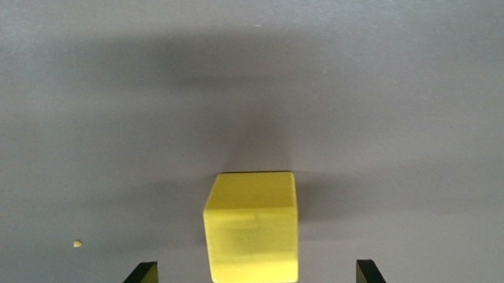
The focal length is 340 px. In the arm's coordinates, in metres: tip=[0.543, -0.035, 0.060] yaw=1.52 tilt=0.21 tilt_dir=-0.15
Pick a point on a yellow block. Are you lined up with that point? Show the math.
Yellow block: pixel (252, 219)
Where the gripper would land: (259, 247)
Gap right in the picture ≈ -0.003 m
Gap up in the picture ≈ 0.018 m
Picture right, in the arm's axes = (cos(yaw), sin(yaw)) = (cos(1.52), sin(1.52)) = (0.051, 0.999)
Picture up, in the arm's axes = (-sin(yaw), cos(yaw)) = (-0.999, 0.051)
Move = gap right × picture right + gap up × picture up = -0.003 × (0.051, 0.999) + 0.018 × (-0.999, 0.051) = (-0.018, -0.002) m
New position = tip + move = (0.543, -0.035) + (-0.018, -0.002) = (0.525, -0.037) m
Distance to move = √((-0.018)² + (-0.002)²) = 0.018 m
Lined up (within 0.02 m)? 0.018 < 0.02, so yes
